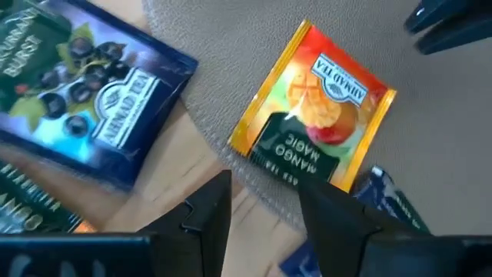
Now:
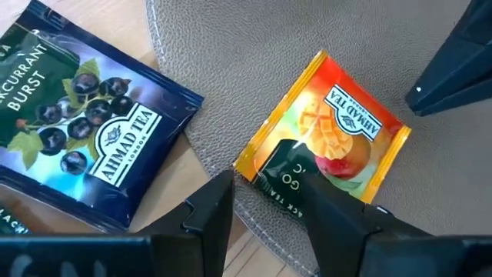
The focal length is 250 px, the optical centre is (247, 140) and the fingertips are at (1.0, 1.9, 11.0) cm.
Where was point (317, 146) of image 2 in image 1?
[307, 117]
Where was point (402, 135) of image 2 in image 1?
[387, 98]
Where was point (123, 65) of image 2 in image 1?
[116, 29]
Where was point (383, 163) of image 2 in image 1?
[370, 127]
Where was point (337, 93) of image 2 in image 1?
[323, 62]
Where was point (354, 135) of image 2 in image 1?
[342, 102]
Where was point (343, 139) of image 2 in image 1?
[331, 108]
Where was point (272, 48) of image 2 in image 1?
[265, 16]
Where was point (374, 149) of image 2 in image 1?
[361, 114]
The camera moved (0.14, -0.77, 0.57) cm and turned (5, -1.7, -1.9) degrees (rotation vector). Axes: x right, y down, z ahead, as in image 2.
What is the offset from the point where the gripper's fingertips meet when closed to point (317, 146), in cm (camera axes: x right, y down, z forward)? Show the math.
Match in image 1: (307, 117)
Lens distortion: small
Corrected for the turn = (307, 117) rotated by (-5, 1.7, 1.9) degrees = (315, 141)
Disparity in y = 141 − 146 = -5 px, too small to triangulate
Depth ≈ 12.0 cm
Right of the camera = (x − centre x) × depth / focal length = (317 − 247) × 12.0 / 250 = 3.4 cm
Down from the camera = (y − centre y) × depth / focal length = (146 − 140) × 12.0 / 250 = 0.3 cm
From the fingertips = (right, down, depth) − fingertips = (3.4, 0.3, 12.0) − (1.0, 1.9, 11.0) = (2.4, -1.6, 1.0) cm
Between the fingers? no
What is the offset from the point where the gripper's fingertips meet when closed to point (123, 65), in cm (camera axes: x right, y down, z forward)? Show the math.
Match in image 1: (116, 29)
Lens distortion: small
Corrected for the turn = (116, 29) rotated by (-5, 1.7, 1.9) degrees = (133, 52)
Disparity in y = 52 − 65 = -13 px
Pixels from centre = 52 − 140 = -88 px
Depth = (focal length × move down − pixels from centre × move ahead) / disparity = (250 × (-0.77) − (-88) × 0.57) / (-13) = (-192.5 − (-50.16)) / (-13) = -142.34 / (-13) = 10.9 cm
Right of the camera = (x − centre x) × depth / focal length = (123 − 247) × 10.9 / 250 = -5.4 cm
Down from the camera = (y − centre y) × depth / focal length = (65 − 140) × 10.9 / 250 = -3.3 cm
From the fingertips = (right, down, depth) − fingertips = (-5.4, -3.3, 10.9) − (1.0, 1.9, 11.0) = (-6.4, -5.2, -0.1) cm
Between the fingers? no
